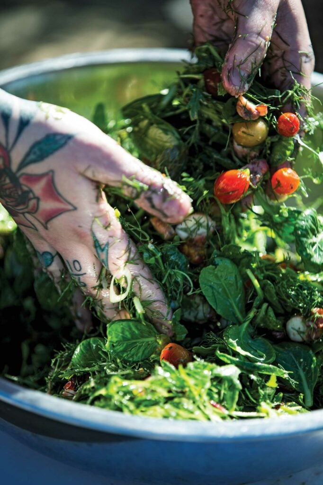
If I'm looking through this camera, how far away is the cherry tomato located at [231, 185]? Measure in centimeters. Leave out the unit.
50.3
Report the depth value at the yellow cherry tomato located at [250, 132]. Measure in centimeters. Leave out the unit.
51.9
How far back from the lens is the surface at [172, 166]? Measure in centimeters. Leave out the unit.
55.4
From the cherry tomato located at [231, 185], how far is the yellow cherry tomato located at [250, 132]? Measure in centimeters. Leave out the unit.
4.1
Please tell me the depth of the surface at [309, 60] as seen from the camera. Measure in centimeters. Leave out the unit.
56.7
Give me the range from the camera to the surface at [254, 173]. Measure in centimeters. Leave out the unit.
52.3
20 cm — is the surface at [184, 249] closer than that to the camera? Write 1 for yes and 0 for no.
0
